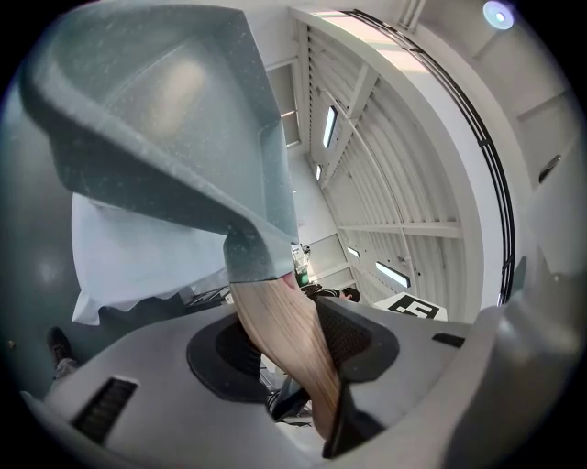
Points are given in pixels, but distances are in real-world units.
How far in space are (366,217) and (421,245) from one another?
174.3 cm

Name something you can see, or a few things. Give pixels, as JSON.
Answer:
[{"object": "pan", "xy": [165, 120]}]

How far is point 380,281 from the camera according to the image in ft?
12.128

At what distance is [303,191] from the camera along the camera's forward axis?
5.048 metres

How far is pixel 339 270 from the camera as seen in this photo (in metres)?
5.097

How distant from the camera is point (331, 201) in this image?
4.988 m

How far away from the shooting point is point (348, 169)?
121.21 inches

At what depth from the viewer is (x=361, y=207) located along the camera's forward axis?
10.795ft

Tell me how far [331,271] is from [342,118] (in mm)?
4815

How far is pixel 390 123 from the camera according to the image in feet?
4.162

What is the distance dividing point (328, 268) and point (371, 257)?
178.9cm

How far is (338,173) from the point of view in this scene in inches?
149.64

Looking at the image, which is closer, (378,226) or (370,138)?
(370,138)

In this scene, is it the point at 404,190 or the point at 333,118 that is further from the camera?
the point at 333,118

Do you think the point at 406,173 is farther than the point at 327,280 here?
No

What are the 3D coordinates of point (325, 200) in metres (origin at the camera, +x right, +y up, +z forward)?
(1.210, 1.200, 5.005)

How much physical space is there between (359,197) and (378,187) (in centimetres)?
90.1

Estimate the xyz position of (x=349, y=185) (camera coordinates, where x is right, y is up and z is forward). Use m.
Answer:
(1.533, 1.257, 3.450)
